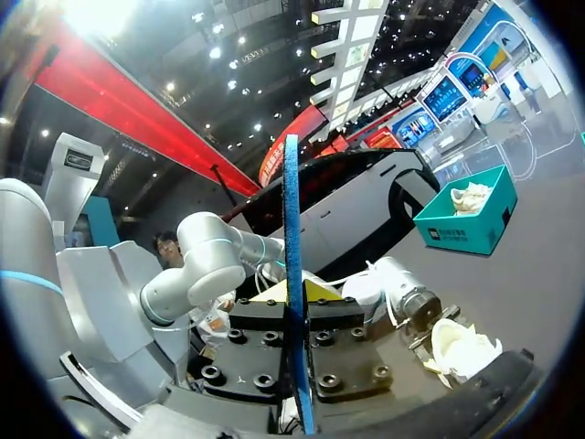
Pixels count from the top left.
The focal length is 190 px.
(1) Along the viewing direction, how far away is the surface at (342, 116) in feet? Round it.
Solution: 23 feet
(2) Estimate the real-world distance between the surface at (342, 116) and the surface at (191, 90). I need it in feet. Round it.
Solution: 18 feet
(3) I'd like the distance from the camera to the surface at (235, 131). I need it in feet. Round it.
Solution: 20 feet
